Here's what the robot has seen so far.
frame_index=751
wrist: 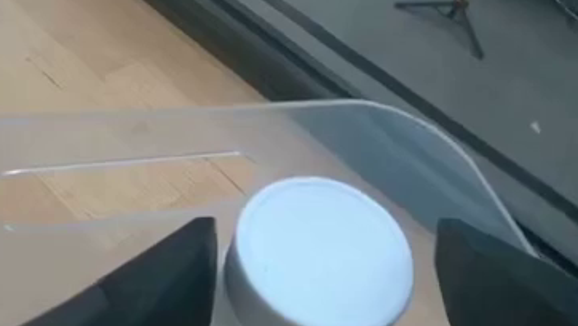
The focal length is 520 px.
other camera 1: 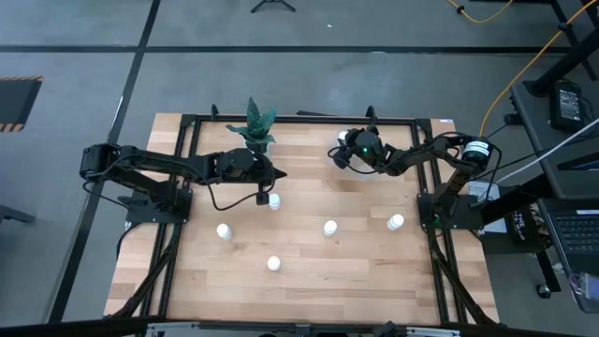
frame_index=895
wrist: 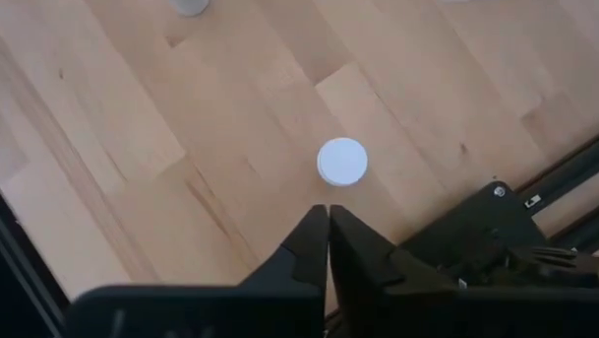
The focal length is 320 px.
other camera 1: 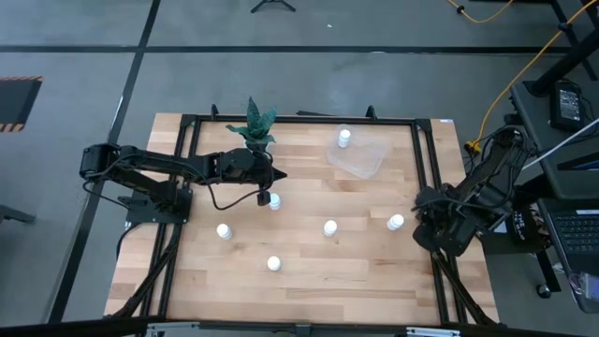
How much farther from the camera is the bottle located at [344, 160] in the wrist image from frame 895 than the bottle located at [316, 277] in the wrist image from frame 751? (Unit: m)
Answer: 0.15 meters
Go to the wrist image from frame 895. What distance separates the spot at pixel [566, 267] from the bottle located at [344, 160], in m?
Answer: Roughly 0.14 meters
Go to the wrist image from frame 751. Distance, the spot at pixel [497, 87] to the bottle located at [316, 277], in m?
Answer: Roughly 2.06 meters
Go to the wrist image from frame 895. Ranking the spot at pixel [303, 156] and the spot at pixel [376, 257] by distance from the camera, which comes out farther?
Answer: The spot at pixel [303, 156]
